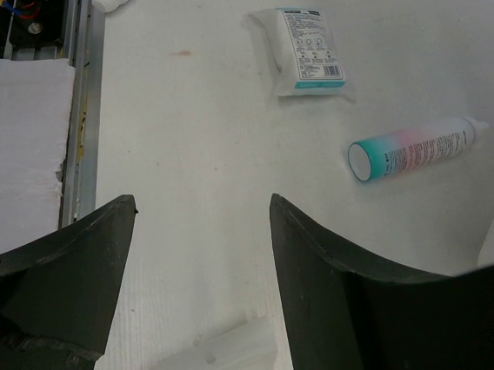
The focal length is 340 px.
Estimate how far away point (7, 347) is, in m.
0.06
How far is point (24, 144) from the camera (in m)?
0.40
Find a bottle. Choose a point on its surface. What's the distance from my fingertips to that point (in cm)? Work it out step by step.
Where the fingertips would meet: at (201, 204), depth ≈ 14.9 cm
Bottle: at (386, 155), depth ≈ 34.5 cm
Ahead = object depth - fingertip depth = 34.5 - 14.9 = 19.6 cm
Right of the fingertips ≈ 18.0 cm
Down from the fingertips ≈ -2.8 cm
Straight-line distance = √(ahead² + right² + down²) = √(19.6² + 18.0² + (-2.8)²) = 26.8 cm
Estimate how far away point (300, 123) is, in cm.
40.8
